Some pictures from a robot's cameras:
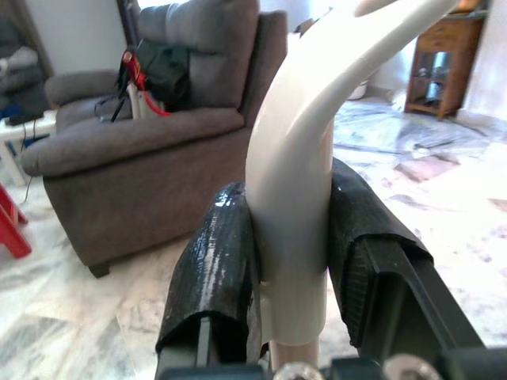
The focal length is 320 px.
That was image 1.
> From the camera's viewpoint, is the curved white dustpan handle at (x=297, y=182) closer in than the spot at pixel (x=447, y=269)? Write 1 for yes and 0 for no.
1
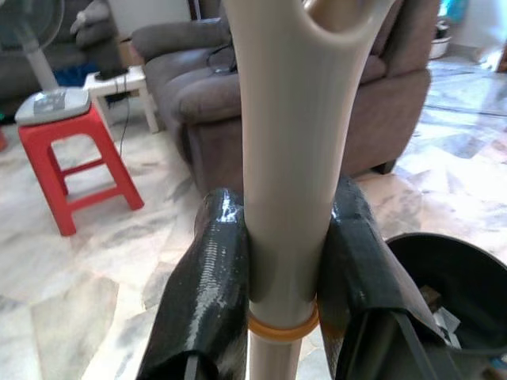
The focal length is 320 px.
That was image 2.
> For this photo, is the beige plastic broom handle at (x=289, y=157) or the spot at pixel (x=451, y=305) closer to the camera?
The beige plastic broom handle at (x=289, y=157)
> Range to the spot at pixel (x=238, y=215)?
77 mm
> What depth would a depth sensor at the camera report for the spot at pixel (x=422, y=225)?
1090 mm
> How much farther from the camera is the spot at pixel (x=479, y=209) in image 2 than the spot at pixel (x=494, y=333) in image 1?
277 mm
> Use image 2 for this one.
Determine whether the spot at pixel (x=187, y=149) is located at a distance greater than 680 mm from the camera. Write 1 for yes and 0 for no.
1
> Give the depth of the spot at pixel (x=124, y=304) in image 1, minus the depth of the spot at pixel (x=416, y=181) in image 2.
-264 mm
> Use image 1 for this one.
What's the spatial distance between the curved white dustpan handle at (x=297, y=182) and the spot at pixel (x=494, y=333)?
1082 mm
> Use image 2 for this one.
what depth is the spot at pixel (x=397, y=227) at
1093 mm
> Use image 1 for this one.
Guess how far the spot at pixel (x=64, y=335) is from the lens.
951 mm
